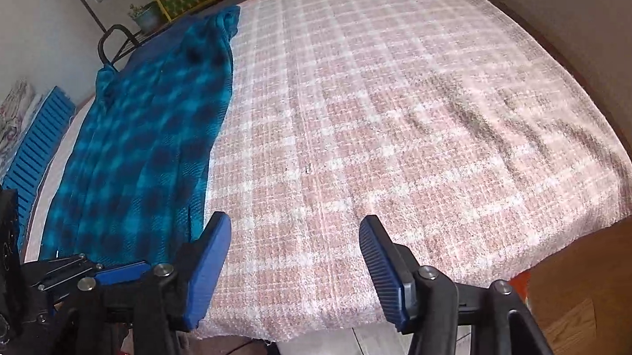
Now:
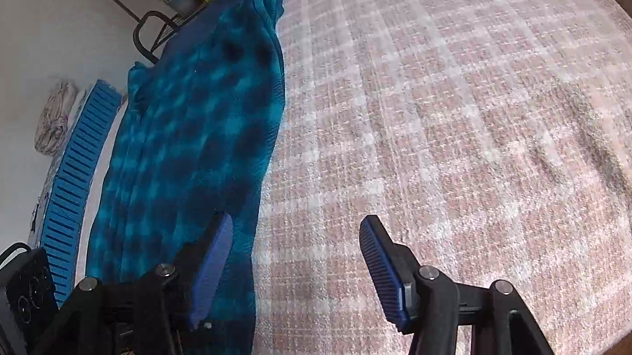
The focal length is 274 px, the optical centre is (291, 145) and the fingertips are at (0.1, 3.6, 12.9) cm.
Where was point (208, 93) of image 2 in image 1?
[172, 86]
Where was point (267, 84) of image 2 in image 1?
[221, 79]
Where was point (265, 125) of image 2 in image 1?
[217, 105]
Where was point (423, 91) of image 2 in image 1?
[329, 83]
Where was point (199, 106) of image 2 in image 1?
[163, 96]
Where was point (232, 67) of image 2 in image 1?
[193, 68]
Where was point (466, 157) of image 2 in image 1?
[355, 121]
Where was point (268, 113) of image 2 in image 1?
[221, 97]
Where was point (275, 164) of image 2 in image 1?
[220, 133]
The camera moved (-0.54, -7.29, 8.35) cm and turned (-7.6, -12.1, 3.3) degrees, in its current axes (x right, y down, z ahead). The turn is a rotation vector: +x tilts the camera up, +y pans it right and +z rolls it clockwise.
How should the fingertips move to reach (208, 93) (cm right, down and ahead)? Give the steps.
In image 1: (172, 86)
Lens distortion: small
Without the rotation = (172, 86) rotated by (7.6, 12.1, -3.3) degrees = (229, 57)
Parallax in y = 57 - 93 = -36 px
Pixels from centre = 57 - 145 = -88 px
Depth = (focal length * move down - pixels from centre * move ahead) / parallax = (274 * (-7.29) - (-88) * 8.35) / (-36) = (-1997.46 - (-734.8)) / (-36) = -1262.66 / (-36) = 35.1 cm
Right of the camera: about -11.2 cm
Down from the camera: about -7.0 cm
Offset = (right, down, depth) - fingertips = (-11.2, -7.0, 35.1) - (0.1, 3.6, 12.9) = (-11.3, -10.6, 22.2) cm
Would the fingertips close on that exact spot? no
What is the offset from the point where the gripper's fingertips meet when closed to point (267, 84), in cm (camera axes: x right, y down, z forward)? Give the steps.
In image 1: (221, 79)
Lens distortion: small
Without the rotation = (221, 79) rotated by (7.6, 12.1, -3.3) degrees = (274, 44)
Parallax in y = 44 - 84 = -40 px
Pixels from centre = 44 - 145 = -101 px
Depth = (focal length * move down - pixels from centre * move ahead) / parallax = (274 * (-7.29) - (-101) * 8.35) / (-40) = (-1997.46 - (-843.35)) / (-40) = -1154.11 / (-40) = 28.9 cm
Right of the camera: about -2.6 cm
Down from the camera: about -6.6 cm
Offset = (right, down, depth) - fingertips = (-2.6, -6.6, 28.9) - (0.1, 3.6, 12.9) = (-2.7, -10.2, 16.0) cm
Would the fingertips close on that exact spot? no
